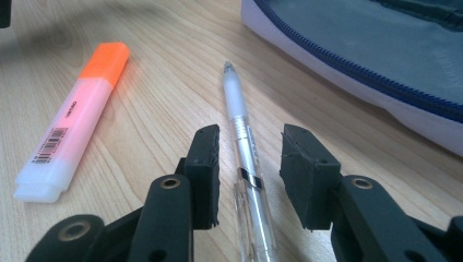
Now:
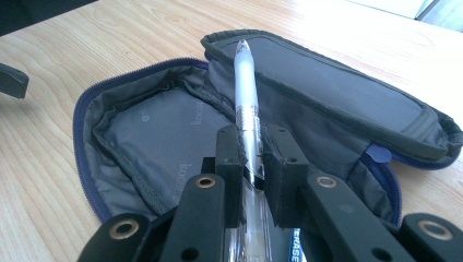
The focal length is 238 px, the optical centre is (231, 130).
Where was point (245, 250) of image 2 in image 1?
moved
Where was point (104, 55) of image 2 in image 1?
out of view
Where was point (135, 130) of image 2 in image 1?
[285, 13]
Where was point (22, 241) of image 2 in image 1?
[189, 105]
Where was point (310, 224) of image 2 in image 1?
on the gripper
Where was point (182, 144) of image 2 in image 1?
[340, 27]
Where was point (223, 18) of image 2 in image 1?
out of view
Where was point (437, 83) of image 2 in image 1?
out of view
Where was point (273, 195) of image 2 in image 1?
on the gripper
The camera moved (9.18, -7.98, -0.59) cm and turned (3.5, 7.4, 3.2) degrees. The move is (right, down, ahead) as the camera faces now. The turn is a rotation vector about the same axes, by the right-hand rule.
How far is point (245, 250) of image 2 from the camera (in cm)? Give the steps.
Same point in image 1: it moved, so can't triangulate
Depth by eye ≈ 7.6 cm
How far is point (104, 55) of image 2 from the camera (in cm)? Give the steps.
Same point in image 1: out of view, so can't triangulate
Depth by eye ≈ 29.2 cm
